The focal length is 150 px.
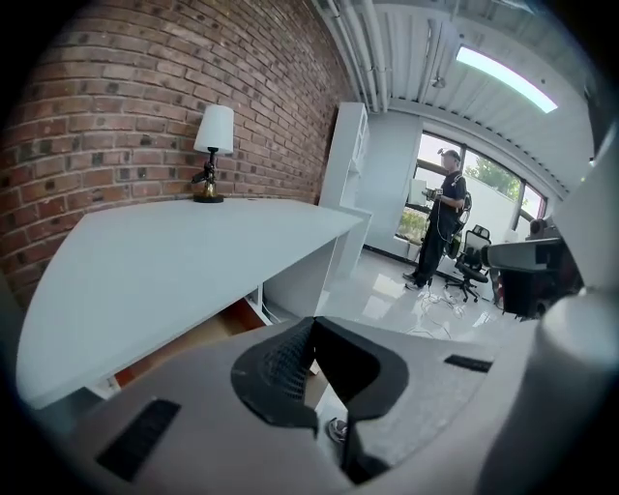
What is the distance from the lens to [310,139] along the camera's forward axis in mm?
1183

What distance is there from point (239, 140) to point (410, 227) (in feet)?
10.732

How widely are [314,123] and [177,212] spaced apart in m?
1.363

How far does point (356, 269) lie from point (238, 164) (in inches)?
72.57

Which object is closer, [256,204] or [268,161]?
[256,204]

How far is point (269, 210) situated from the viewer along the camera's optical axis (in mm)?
601

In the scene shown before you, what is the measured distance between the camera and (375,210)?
2.665 m

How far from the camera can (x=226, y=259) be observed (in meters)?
0.199

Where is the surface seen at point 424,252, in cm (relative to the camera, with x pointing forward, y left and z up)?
(171.4, -153.2, -10.8)

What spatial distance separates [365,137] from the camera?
1.689m

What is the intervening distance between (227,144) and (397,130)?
3.066 metres

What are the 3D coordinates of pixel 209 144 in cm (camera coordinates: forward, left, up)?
(40.3, 37.5, 36.7)

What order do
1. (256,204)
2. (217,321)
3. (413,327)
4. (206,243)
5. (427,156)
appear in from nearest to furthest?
(206,243), (217,321), (256,204), (413,327), (427,156)

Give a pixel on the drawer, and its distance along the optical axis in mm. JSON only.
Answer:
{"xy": [198, 338], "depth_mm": 240}

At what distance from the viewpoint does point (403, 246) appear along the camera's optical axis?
2629 millimetres

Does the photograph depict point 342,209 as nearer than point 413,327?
No

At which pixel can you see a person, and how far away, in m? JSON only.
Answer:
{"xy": [444, 218], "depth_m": 1.424}

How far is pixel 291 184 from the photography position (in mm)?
1185

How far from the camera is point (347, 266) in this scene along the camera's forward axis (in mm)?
1761
